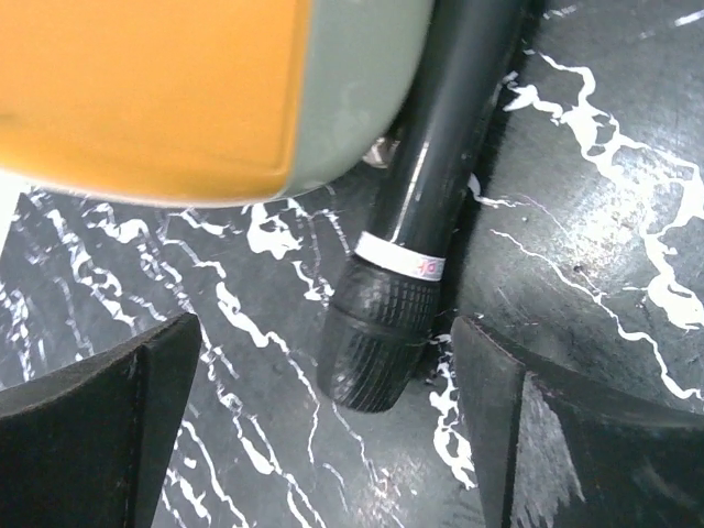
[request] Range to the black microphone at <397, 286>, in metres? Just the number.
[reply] 0.18
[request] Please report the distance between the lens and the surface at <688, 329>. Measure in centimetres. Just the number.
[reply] 16
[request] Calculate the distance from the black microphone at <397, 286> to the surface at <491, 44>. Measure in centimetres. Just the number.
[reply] 10
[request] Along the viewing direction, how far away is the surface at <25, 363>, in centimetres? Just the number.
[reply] 45
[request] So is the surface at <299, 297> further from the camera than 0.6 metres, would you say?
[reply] No.
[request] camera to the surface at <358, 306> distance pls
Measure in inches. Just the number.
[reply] 7
